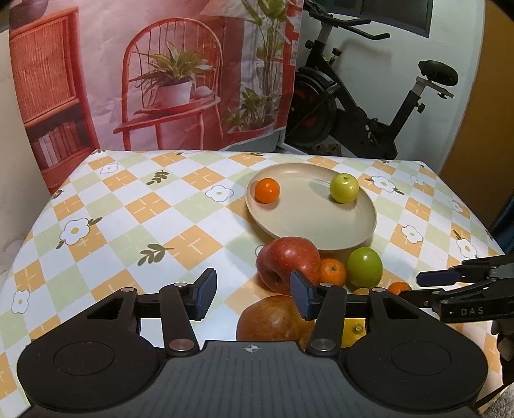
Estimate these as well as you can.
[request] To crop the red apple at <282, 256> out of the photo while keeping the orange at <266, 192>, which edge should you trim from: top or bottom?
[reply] bottom
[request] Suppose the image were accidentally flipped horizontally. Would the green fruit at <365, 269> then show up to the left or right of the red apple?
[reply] left
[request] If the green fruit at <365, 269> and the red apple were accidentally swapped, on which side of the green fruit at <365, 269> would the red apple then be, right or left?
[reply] right
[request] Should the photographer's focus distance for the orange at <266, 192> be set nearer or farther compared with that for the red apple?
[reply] farther
